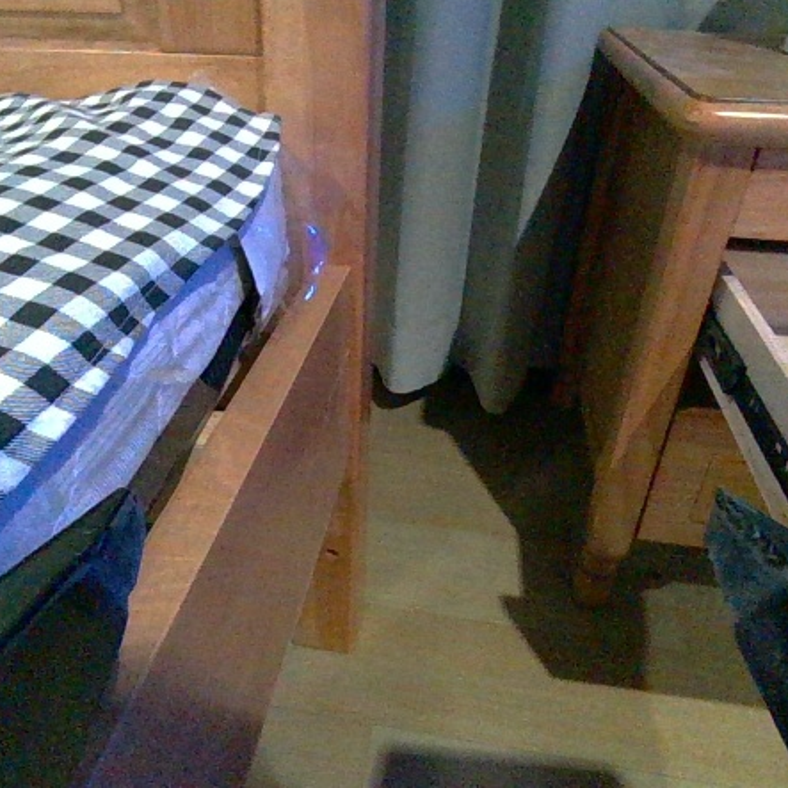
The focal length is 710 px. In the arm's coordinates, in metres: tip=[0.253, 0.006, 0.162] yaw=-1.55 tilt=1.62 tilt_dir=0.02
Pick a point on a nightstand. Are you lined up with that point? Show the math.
Nightstand: at (715, 96)
Spot straight below the gripper: below the picture
Gap right in the picture ≈ 0.213 m
Gap up in the picture ≈ 0.389 m
Picture right, in the arm's axes = (cos(yaw), sin(yaw)) = (cos(-1.55), sin(-1.55)) = (0.021, -1.000)
Picture up, in the arm's axes = (-sin(yaw), cos(yaw)) = (1.000, 0.021)
Move = gap right × picture right + gap up × picture up = 0.213 × (0.021, -1.000) + 0.389 × (1.000, 0.021) = (0.393, -0.205) m
New position = tip + move = (0.253, 0.006) + (0.393, -0.205) = (0.646, -0.199) m
Distance to move = √(0.393² + (-0.205)²) = 0.443 m
Lined up (within 0.02 m)? 0.443 ≥ 0.02, so no
